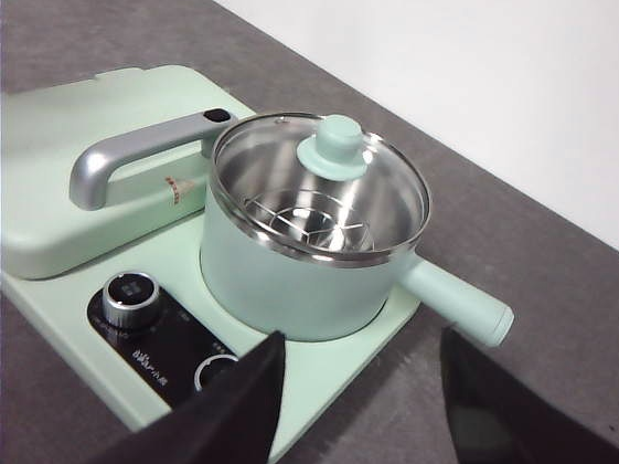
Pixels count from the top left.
Query: Would moving the gripper 10cm in its pointing direction leave it still before the lid seen at (320, 191)?
Result: yes
Query: How far must the end effector travel sideways and vertically to aim directly at the knob seen at (337, 145)?
Result: 1.7cm to the left, 0.4cm up
Query: In which lateral direction, left or right, does the lid seen at (320, 191) sit relative to the gripper?
Result: left
Query: What's the along-axis gap between the gripper tips and the knob seen at (337, 145)?
Result: around 22.0cm
